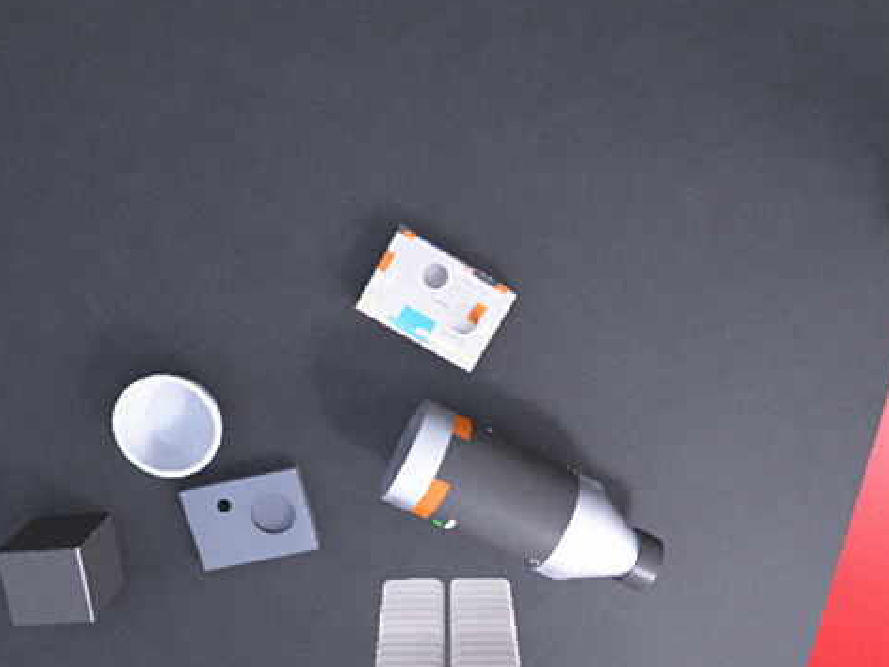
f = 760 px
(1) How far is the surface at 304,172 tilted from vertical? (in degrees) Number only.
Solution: 90
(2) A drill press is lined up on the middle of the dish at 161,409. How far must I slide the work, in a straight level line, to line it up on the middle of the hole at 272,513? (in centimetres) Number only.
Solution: 7.2
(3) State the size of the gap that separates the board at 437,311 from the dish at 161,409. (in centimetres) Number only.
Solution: 8.6
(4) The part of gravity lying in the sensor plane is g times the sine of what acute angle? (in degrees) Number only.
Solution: 12
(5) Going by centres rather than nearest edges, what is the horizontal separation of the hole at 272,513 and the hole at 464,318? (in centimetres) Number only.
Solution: 14.9
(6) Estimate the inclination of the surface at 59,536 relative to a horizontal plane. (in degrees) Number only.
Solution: 90
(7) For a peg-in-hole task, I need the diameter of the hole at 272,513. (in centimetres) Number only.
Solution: 2.5
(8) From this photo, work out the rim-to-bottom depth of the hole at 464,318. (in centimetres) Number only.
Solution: 0.3
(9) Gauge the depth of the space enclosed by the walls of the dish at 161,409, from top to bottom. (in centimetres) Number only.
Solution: 1.9
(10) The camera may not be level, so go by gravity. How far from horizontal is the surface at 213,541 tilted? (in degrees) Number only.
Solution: 0
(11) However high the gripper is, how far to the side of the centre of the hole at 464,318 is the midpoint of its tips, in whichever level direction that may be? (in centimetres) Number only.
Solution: 1.5
